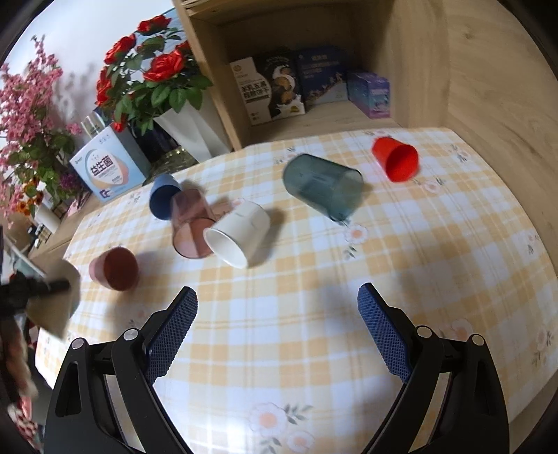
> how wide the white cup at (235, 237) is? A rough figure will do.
Best guess: 6cm.
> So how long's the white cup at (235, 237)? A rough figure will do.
I make the white cup at (235, 237) about 8cm.
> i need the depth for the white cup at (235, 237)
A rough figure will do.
About 23cm from the camera.
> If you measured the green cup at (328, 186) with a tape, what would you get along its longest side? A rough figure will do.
Looks like 11cm.
